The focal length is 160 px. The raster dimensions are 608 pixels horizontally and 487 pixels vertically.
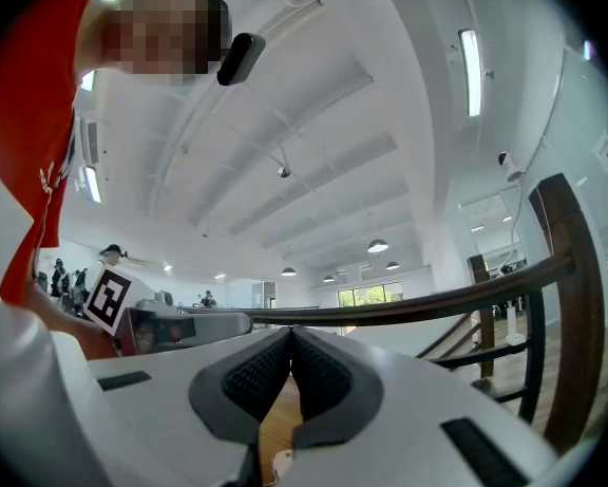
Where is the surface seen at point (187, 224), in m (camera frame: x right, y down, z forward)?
(-3.666, -0.609, 4.285)

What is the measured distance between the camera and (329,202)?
4.214m

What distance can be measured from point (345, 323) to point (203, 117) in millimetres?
2904

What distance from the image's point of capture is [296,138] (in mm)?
2560

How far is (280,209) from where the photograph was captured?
13.957ft

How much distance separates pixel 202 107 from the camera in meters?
1.536

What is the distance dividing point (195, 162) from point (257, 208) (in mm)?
2075

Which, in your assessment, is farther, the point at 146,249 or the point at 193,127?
the point at 146,249

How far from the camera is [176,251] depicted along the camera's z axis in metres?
3.974

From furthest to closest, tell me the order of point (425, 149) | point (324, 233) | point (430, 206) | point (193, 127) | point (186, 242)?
1. point (324, 233)
2. point (186, 242)
3. point (430, 206)
4. point (193, 127)
5. point (425, 149)

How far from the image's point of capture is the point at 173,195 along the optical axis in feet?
10.189

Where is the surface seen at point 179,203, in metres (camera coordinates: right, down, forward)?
(-3.216, -1.059, 3.414)

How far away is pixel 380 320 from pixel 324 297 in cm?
621.0

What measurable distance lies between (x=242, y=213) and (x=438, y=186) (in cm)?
452.5

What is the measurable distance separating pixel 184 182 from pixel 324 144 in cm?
306.5

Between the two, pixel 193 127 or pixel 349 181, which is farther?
pixel 349 181

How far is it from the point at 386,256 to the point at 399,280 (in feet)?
3.678

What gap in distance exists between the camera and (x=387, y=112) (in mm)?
1967

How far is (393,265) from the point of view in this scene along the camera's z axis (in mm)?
5980

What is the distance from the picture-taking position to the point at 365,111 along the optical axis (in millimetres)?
2140

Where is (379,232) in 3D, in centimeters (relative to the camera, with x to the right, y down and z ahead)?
(270.6, -37.8, 544.7)

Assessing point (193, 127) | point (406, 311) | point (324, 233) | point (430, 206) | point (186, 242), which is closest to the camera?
point (406, 311)

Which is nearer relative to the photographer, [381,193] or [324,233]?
[381,193]
